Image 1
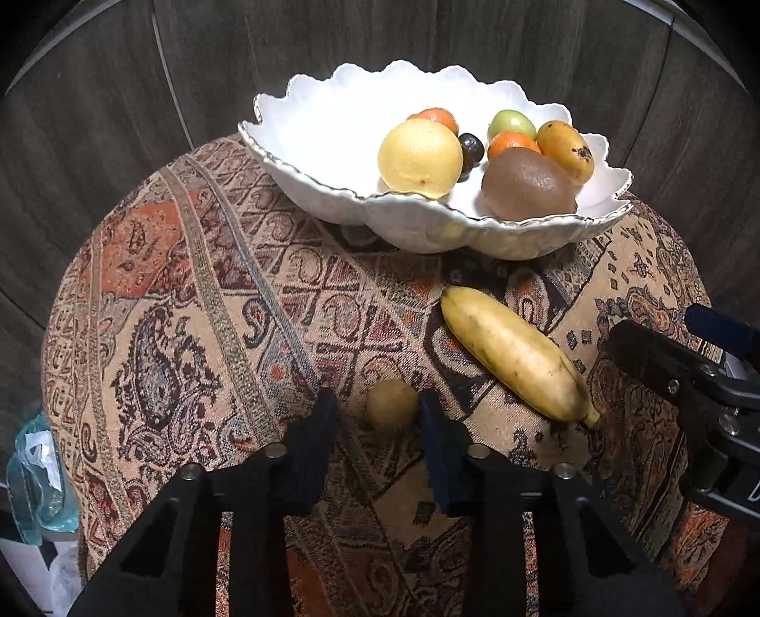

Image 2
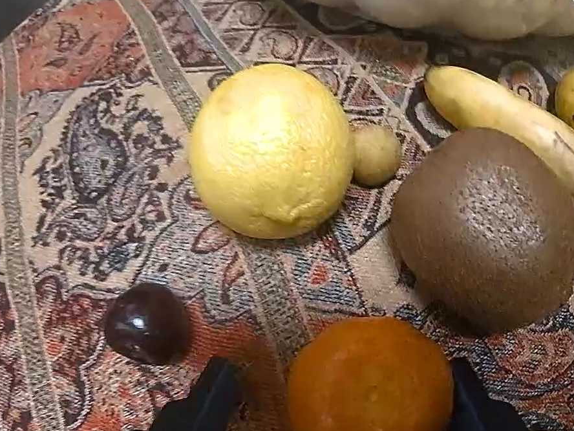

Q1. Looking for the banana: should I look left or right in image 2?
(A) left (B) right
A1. B

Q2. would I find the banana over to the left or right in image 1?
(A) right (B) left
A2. A

